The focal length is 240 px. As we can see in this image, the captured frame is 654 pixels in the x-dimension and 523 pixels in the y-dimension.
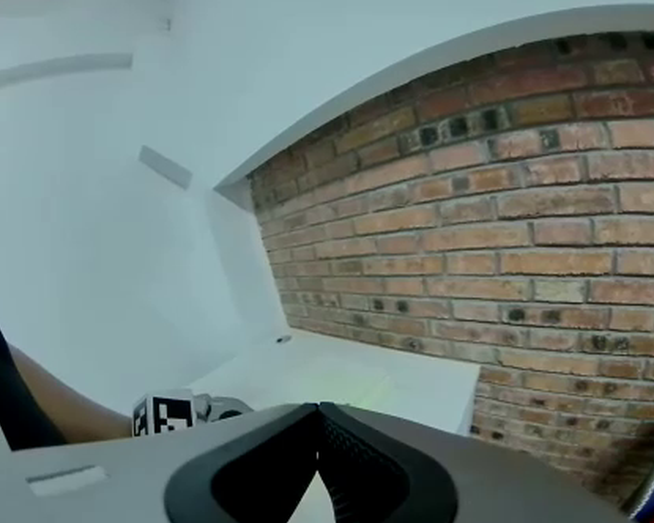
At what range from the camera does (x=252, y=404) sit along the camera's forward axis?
1.893ft

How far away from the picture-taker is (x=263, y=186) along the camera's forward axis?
0.902m

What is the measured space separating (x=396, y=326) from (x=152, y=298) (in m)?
0.894

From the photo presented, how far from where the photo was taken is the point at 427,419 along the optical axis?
40.7 centimetres

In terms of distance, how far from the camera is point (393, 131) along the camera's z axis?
0.531 meters

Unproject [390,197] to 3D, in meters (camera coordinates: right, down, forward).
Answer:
(0.157, -0.162, 0.586)

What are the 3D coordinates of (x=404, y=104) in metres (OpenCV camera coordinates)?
(0.175, -0.363, 0.493)

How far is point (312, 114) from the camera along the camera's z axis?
19.69 inches

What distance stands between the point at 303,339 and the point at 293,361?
151 millimetres

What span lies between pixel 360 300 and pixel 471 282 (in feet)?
1.112

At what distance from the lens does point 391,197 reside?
583 millimetres

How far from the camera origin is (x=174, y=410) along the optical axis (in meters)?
0.219

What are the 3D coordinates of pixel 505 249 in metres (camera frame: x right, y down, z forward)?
(0.373, -0.033, 0.437)

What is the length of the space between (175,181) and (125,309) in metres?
0.547

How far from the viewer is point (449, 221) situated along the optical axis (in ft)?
1.653

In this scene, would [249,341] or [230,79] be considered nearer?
[230,79]

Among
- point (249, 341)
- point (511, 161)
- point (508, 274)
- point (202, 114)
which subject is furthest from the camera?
point (249, 341)

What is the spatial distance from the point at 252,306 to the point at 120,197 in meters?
0.688

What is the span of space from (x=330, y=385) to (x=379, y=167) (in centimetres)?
59.0

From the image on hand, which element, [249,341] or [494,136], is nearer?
[494,136]

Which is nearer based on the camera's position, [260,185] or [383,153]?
[383,153]

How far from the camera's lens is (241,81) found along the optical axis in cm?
58.0

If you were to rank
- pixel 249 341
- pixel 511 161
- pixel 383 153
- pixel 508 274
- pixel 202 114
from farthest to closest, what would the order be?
pixel 249 341, pixel 202 114, pixel 383 153, pixel 508 274, pixel 511 161
